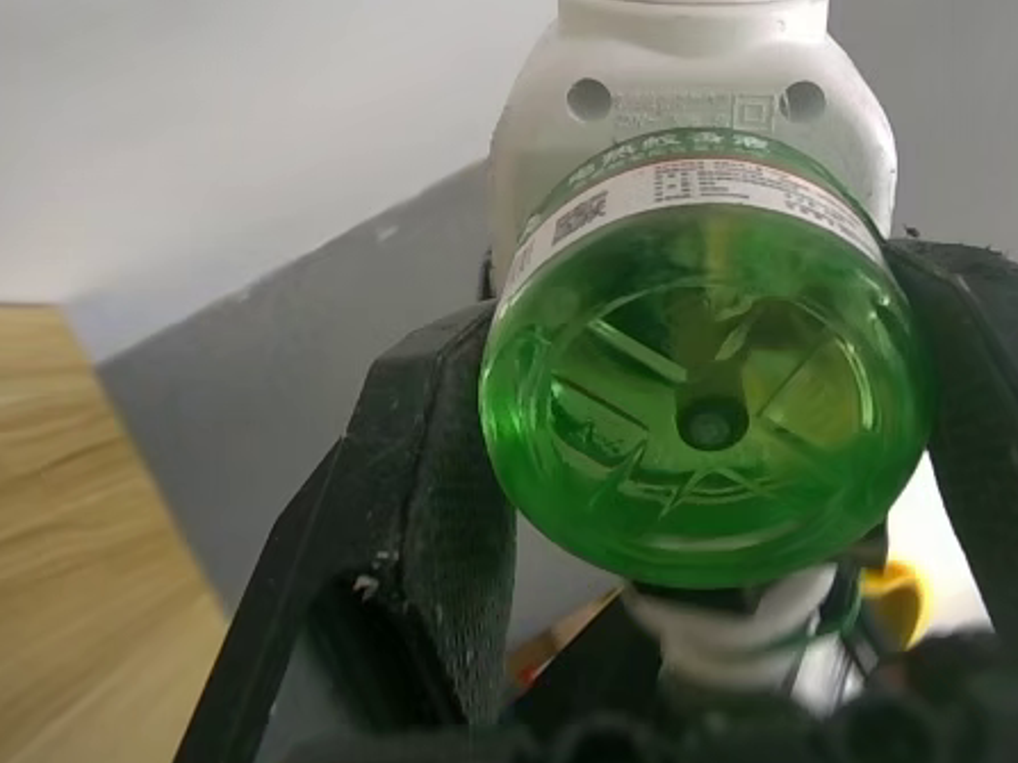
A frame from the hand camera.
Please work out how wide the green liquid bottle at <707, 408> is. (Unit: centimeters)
roughly 4.0 centimeters
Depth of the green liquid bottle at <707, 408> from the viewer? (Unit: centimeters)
roughly 8.6 centimeters
